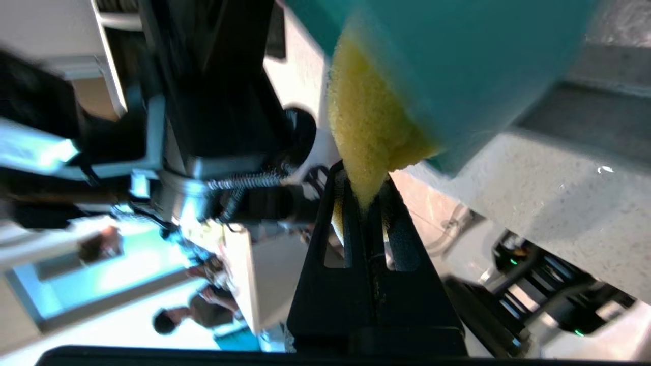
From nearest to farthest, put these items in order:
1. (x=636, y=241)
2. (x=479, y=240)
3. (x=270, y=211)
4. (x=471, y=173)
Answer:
1. (x=636, y=241)
2. (x=471, y=173)
3. (x=270, y=211)
4. (x=479, y=240)

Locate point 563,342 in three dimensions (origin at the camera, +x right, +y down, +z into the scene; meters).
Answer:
(0.720, 0.477, 0.999)

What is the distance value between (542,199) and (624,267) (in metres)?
0.081

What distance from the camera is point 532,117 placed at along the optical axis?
346 millimetres

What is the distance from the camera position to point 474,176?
0.369 m

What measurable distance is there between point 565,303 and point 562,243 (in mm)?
971

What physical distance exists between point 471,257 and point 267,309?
1.104 meters

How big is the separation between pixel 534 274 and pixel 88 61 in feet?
6.140

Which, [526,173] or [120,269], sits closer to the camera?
[526,173]

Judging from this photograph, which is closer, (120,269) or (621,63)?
(621,63)

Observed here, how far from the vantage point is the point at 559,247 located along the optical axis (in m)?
0.311

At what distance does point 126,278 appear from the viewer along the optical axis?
430.0 cm

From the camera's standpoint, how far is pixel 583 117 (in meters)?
0.340

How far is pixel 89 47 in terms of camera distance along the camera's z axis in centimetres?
135.6

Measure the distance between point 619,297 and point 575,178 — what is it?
0.918 m

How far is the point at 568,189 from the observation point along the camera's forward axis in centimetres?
29.1

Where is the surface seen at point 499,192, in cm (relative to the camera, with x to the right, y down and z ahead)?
(18.2, 0.7, 34.9)

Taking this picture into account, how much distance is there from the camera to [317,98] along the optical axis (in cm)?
58.7

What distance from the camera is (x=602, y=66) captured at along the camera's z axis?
16.25 inches

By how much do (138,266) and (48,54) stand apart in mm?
3791

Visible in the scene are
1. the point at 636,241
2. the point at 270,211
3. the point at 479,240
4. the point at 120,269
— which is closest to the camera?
the point at 636,241

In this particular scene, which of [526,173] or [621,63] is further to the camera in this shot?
[621,63]

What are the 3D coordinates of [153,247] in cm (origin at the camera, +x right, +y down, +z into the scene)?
(-245.0, 85.5, 456.0)
